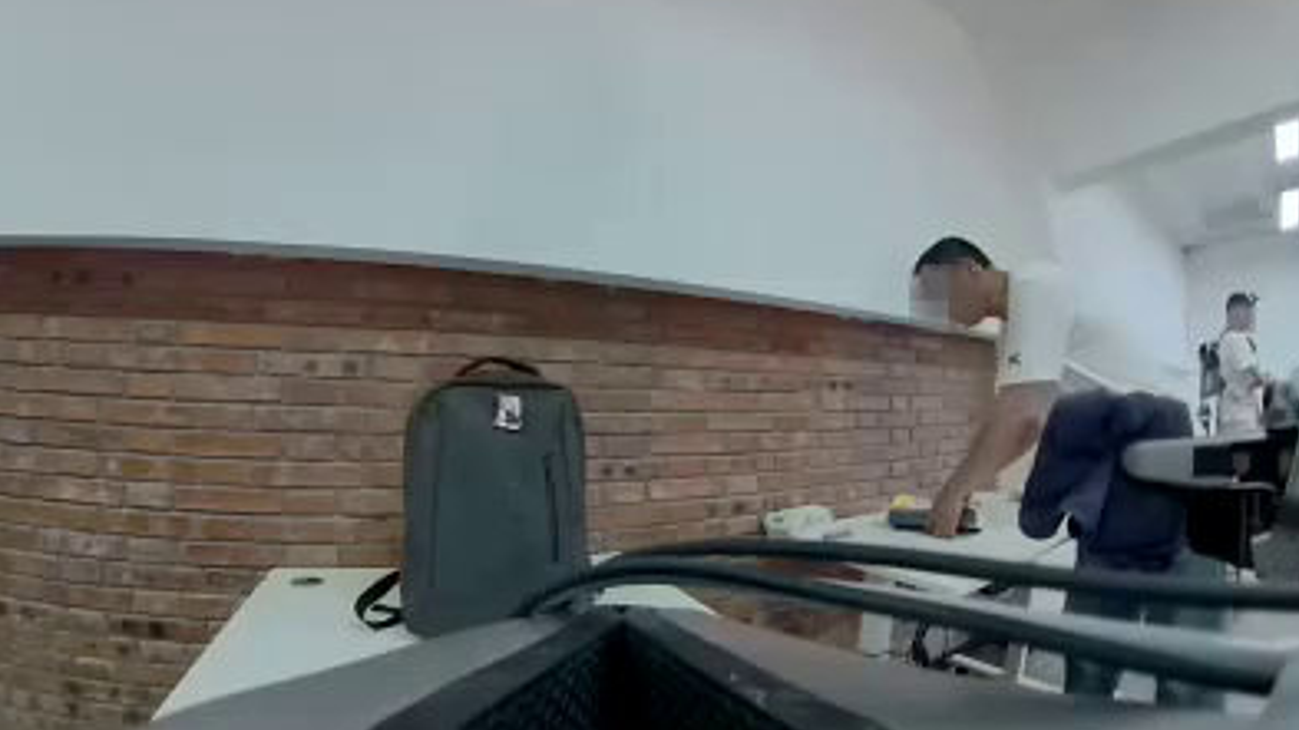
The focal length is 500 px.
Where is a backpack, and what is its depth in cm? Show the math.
Position in the image: (494, 487)
Edges: (404, 497), (583, 497)
Size in the image = 583 - 404 = 179 px
True size: about 27.2 cm
Distance from the camera = focal length * true size / size in the image = 500 * 27.2 / 179 = 76.0 cm
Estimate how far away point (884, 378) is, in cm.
157.1
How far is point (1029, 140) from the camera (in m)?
1.846
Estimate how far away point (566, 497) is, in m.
0.763
